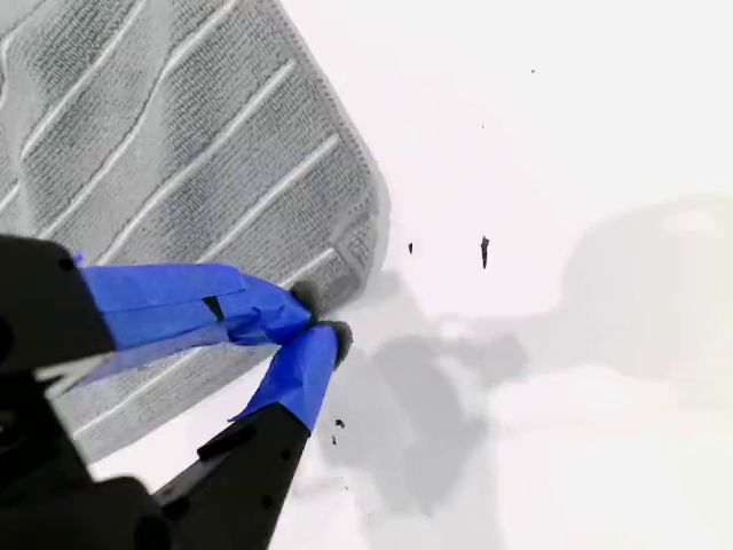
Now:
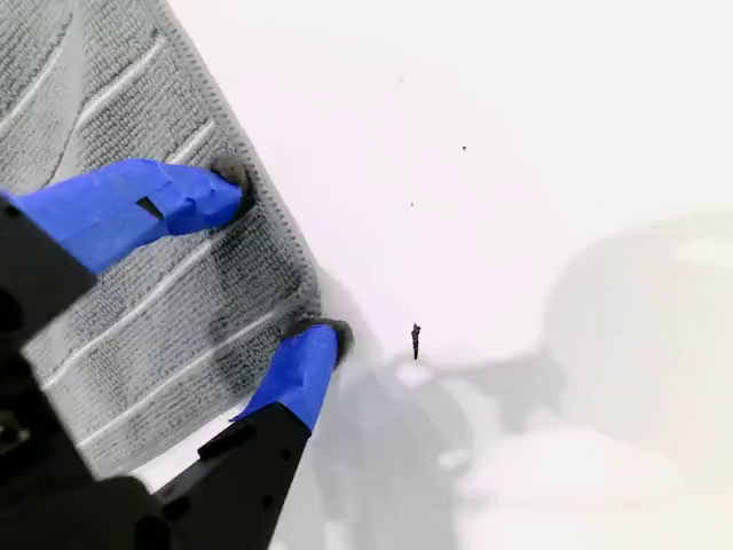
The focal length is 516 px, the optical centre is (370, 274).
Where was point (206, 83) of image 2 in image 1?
[286, 25]
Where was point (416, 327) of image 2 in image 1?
[485, 239]
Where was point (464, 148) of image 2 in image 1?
[534, 73]
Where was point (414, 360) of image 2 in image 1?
[482, 269]
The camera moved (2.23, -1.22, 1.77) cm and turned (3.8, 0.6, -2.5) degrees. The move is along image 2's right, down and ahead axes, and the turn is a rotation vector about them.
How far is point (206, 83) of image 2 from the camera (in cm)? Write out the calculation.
Match in image 1: (286, 25)
Lens distortion: small
With the camera's turn undone = (286, 25) rotated by (-3.8, -0.6, 2.5) degrees = (293, 62)
Parallax in x = 293 − 206 = 87 px
Pixels from centre = 293 − 370 = -77 px
Depth = (focal length × move right − pixels from centre × move ahead) ÷ parallax = (516 × 2.23 − (-77) × 1.77) ÷ 87 = (1150.68 − (-136.29)) ÷ 87 = 1286.97 ÷ 87 = 14.8 cm
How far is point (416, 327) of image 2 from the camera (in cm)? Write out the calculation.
Match in image 1: (485, 239)
Lens distortion: small
With the camera's turn undone = (485, 239) rotated by (-3.8, -0.6, 2.5) degrees = (480, 278)
Parallax in x = 480 − 416 = 64 px
Pixels from centre = 480 − 370 = 110 px
Depth = (focal length × move right − pixels from centre × move ahead) ÷ parallax = (516 × 2.23 − 110 × 1.77) ÷ 64 = (1150.68 − 194.7) ÷ 64 = 955.98 ÷ 64 = 14.9 cm
